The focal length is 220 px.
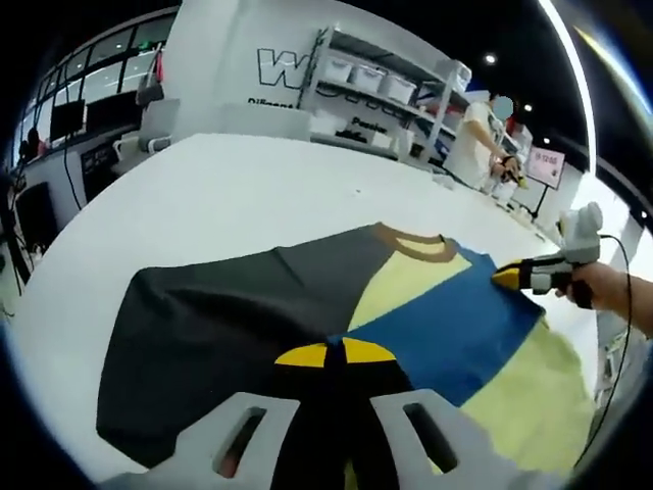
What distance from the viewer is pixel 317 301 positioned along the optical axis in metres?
0.154

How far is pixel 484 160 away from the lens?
1167mm

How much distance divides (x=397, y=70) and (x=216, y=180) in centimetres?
296.7

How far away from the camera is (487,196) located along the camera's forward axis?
1299 millimetres

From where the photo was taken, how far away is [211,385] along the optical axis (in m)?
0.083

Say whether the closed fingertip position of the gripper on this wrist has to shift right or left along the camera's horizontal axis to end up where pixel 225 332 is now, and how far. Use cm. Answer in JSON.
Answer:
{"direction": "left", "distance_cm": 6.1}

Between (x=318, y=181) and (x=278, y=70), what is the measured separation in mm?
2348

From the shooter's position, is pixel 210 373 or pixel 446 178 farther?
pixel 446 178

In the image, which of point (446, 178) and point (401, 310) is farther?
point (446, 178)

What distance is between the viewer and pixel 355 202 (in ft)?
1.163

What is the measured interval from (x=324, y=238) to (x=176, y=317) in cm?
16.4

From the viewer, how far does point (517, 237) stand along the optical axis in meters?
0.571

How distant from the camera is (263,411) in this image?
0.053 meters

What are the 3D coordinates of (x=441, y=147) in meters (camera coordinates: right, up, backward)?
(1.788, 1.583, -2.953)

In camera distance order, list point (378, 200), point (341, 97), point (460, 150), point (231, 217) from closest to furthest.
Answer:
point (231, 217)
point (378, 200)
point (460, 150)
point (341, 97)

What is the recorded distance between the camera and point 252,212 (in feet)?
0.808

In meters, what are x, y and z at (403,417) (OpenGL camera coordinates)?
(0.022, -0.052, -0.048)

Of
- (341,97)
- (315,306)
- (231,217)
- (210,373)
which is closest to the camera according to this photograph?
(210,373)

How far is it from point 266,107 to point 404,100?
1662 millimetres

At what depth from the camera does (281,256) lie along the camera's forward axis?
189 millimetres

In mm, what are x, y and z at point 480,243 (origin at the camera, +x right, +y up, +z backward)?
(302, 3, -367)

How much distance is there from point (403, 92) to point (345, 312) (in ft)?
7.707

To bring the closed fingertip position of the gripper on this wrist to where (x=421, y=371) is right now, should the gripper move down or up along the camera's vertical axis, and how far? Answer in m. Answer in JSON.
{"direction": "down", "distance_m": 0.035}

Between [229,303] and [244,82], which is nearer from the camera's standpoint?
[229,303]

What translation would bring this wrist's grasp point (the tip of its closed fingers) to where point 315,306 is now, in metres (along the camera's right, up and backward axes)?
(-0.009, 0.007, -0.024)

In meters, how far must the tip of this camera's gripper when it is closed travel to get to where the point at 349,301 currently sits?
0.041

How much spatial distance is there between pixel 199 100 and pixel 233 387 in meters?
2.440
